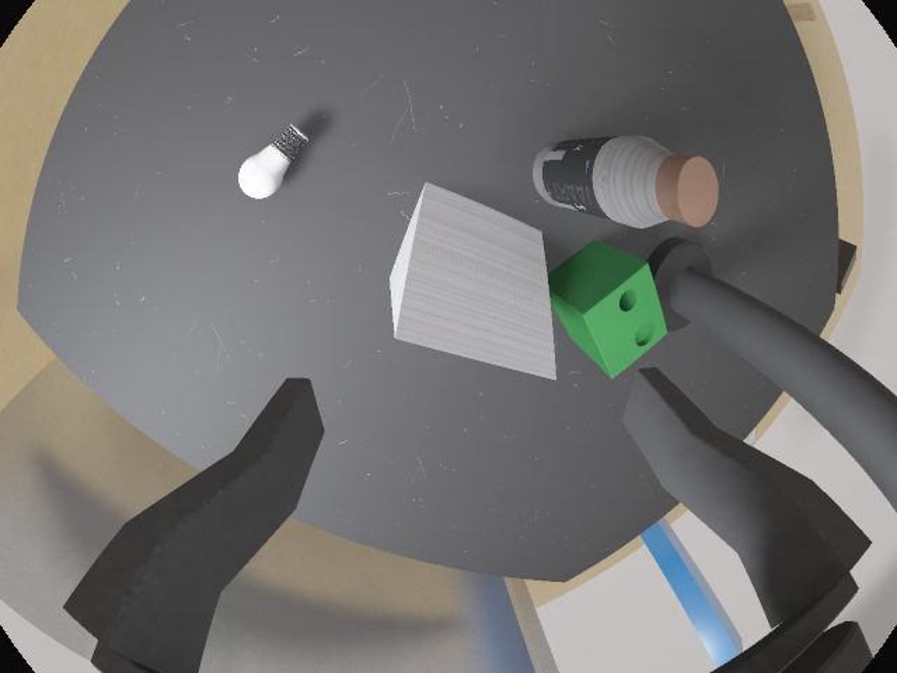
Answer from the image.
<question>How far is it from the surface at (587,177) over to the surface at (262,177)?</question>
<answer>About 0.171 m.</answer>
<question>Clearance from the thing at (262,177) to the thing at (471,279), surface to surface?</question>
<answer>About 0.075 m.</answer>
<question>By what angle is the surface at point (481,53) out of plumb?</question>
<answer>About 90°.</answer>
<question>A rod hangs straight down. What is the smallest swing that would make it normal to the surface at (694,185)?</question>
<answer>About 0°.</answer>
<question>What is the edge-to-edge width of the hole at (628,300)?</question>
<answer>About 0.015 m.</answer>
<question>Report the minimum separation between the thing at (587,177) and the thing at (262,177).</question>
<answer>About 0.142 m.</answer>
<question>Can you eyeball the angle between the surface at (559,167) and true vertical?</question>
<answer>About 0°.</answer>
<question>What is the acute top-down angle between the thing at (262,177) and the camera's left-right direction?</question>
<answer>About 41°.</answer>
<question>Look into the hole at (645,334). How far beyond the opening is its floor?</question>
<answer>About 0.005 m.</answer>
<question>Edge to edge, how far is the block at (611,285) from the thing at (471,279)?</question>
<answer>About 0.015 m.</answer>
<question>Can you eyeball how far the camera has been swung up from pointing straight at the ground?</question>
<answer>About 29°.</answer>
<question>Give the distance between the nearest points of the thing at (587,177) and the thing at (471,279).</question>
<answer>About 0.021 m.</answer>
